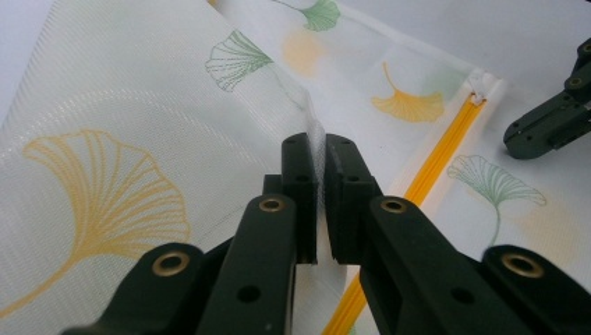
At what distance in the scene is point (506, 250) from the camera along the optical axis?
0.064m

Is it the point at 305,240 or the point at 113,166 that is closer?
the point at 305,240

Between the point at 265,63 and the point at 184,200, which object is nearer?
the point at 184,200

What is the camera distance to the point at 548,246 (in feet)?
0.540

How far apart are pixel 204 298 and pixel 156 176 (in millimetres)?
127

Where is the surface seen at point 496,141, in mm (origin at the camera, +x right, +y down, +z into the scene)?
(133, -17, 199)

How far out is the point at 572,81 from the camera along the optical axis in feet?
0.568

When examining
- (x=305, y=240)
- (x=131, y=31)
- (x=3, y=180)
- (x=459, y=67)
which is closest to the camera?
(x=305, y=240)

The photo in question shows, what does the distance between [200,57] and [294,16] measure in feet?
0.341

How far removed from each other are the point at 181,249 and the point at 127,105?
0.499ft

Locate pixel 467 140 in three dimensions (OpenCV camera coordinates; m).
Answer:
(0.113, -0.018, 0.197)

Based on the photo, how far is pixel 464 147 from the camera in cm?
19.4

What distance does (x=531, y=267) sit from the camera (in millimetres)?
60

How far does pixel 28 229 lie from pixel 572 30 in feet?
1.449

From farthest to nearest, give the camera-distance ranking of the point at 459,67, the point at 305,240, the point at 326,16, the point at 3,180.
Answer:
the point at 326,16, the point at 459,67, the point at 3,180, the point at 305,240

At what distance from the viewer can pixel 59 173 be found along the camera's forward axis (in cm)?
16.5

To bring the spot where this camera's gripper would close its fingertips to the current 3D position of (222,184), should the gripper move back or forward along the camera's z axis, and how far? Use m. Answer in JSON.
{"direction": "forward", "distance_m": 0.063}

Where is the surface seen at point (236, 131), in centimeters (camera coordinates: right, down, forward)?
(-3.6, -2.2, 18.5)

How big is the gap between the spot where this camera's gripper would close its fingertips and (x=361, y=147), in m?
0.083

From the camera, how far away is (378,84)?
0.712ft

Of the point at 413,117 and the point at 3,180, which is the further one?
the point at 413,117

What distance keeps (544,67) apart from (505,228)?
0.543ft

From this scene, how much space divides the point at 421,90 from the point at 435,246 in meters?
0.182

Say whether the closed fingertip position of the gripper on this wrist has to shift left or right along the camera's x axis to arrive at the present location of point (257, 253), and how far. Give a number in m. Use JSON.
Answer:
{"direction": "left", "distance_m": 0.018}

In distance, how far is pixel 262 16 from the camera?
25.2 cm

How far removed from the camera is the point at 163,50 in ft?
0.617

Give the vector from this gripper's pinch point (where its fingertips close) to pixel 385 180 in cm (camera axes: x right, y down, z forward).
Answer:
(4.2, 0.6, 6.4)
